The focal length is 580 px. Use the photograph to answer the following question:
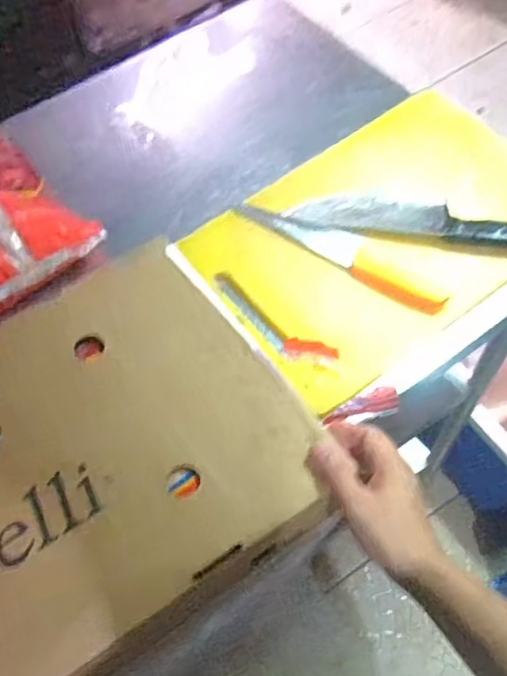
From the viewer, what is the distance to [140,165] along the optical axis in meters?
0.97

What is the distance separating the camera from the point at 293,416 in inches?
19.65

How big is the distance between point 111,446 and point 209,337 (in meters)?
0.14

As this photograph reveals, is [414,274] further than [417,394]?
No

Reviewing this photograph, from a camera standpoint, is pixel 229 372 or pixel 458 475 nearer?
pixel 229 372

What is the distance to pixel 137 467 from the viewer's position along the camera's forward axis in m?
0.49

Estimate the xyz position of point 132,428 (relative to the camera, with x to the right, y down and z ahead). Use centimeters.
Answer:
(-10.8, 8.4, 51.1)

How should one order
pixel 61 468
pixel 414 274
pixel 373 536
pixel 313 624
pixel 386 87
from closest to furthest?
pixel 373 536 < pixel 61 468 < pixel 414 274 < pixel 386 87 < pixel 313 624

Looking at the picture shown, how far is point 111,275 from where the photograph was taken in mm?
616

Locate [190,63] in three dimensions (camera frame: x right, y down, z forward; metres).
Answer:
(-0.103, -0.432, 1.061)

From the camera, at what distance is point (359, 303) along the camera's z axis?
689 mm

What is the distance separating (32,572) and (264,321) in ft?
1.25

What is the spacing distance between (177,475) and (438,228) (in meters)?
0.46

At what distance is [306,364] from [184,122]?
527 millimetres

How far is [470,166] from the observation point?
768 mm

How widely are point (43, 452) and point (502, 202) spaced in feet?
2.03

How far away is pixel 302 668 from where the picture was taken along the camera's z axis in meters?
1.28

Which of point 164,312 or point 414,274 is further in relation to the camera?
point 414,274

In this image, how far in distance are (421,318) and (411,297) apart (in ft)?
0.09

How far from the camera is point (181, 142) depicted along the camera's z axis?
0.98 meters

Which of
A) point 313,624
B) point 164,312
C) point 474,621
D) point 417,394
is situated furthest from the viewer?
point 313,624

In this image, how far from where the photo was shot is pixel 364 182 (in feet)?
2.64

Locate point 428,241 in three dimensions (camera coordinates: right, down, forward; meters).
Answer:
(0.211, -0.108, 0.730)
